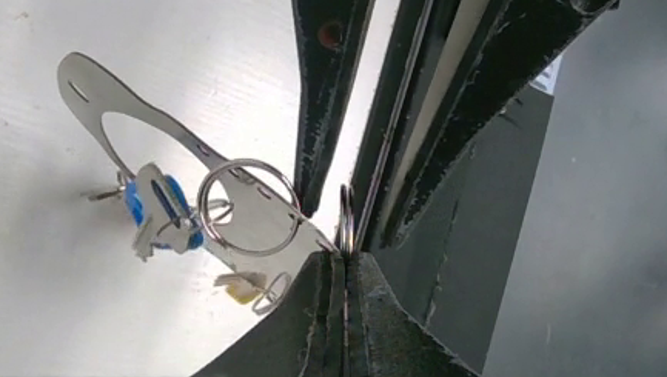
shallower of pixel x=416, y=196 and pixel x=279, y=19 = pixel x=416, y=196
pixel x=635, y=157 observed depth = 592 mm
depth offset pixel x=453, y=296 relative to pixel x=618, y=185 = -89 mm
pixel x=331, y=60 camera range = 127 mm
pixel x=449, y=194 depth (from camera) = 488 mm
